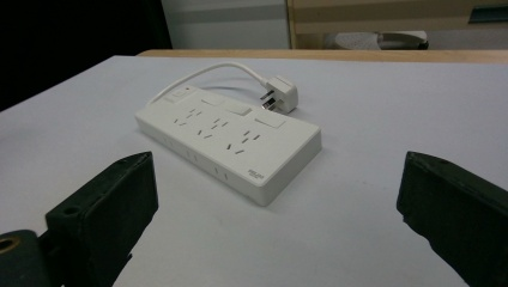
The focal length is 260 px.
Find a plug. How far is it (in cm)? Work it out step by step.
Location: (280, 95)
Endpoints: (268, 91), (297, 100)
Size in the image = √((297 - 268)² + (100 - 91)²) = 30 px
True size ≈ 3.4 cm
Distance = focal length × true size / size in the image = 260 × 3.4 / 30 = 29.5 cm
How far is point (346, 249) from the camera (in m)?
0.17
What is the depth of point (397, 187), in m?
0.20
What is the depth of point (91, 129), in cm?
35.9
